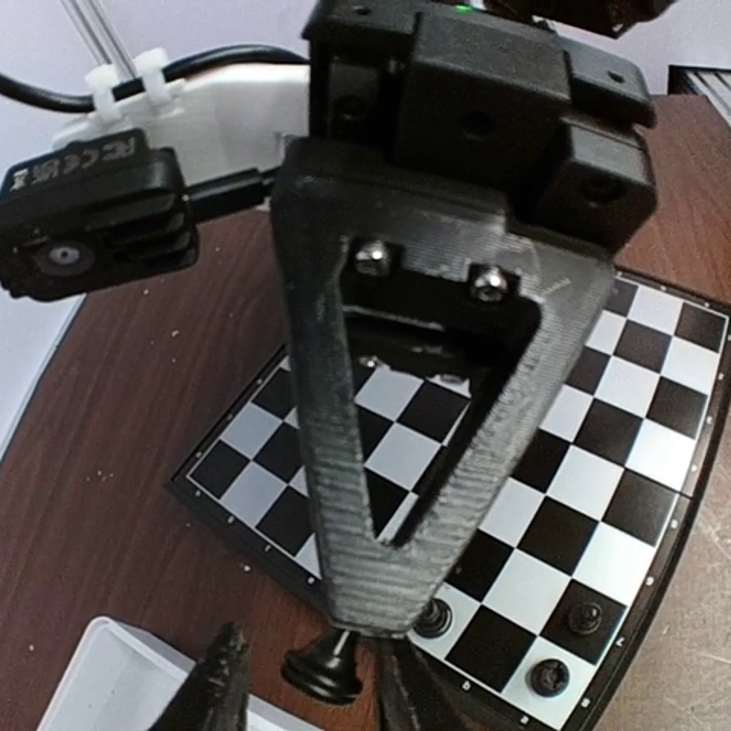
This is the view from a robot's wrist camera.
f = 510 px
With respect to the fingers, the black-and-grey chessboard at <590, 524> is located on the right.
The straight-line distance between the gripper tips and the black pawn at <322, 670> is 0.013 meters.
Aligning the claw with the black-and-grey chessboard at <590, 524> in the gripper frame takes 0.135 meters to the right and 0.066 meters down.
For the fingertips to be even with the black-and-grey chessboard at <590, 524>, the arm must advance 0.107 meters.
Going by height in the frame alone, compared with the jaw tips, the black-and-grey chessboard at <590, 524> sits higher.
